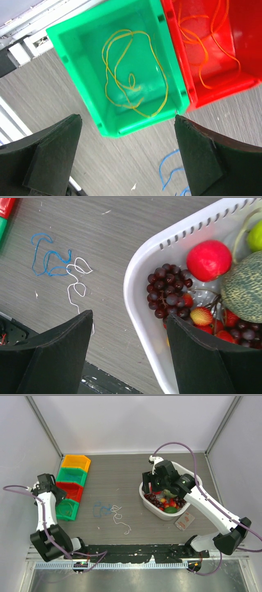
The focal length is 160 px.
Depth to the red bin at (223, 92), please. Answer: Close to 23.2 cm.
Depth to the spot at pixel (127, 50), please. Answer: Close to 24.7 cm.
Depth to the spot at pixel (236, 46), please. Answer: Close to 24.5 cm.
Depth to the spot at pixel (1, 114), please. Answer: Close to 27.6 cm.
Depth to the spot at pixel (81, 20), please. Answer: Close to 16.1 cm.
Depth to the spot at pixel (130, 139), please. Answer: Close to 30.5 cm.
